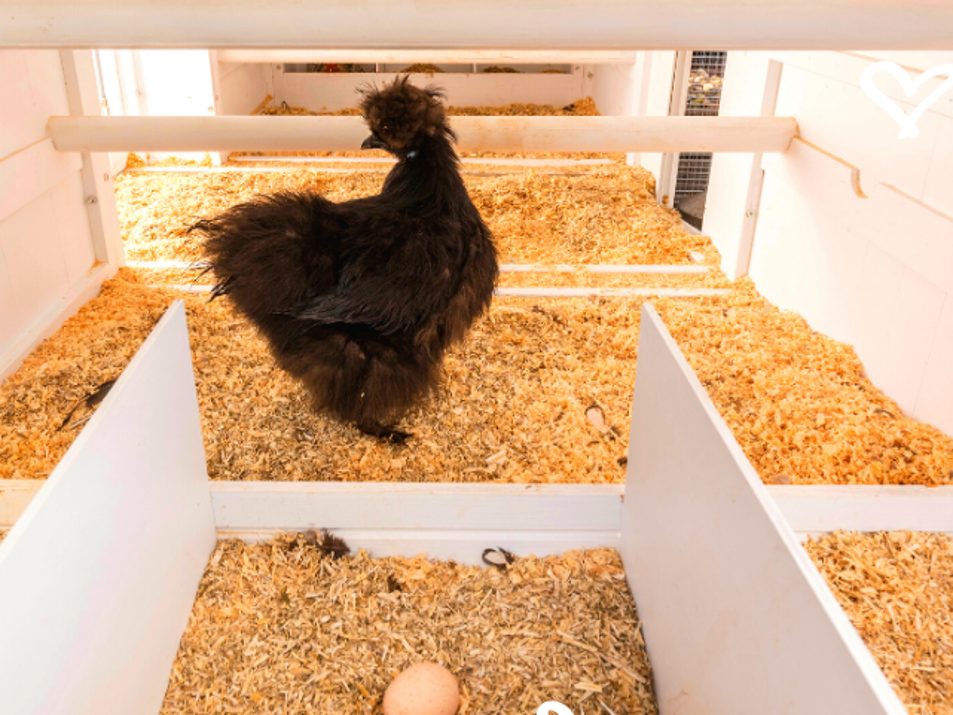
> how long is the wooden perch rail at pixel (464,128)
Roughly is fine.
95 centimetres
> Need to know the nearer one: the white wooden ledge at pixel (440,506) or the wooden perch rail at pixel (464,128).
the white wooden ledge
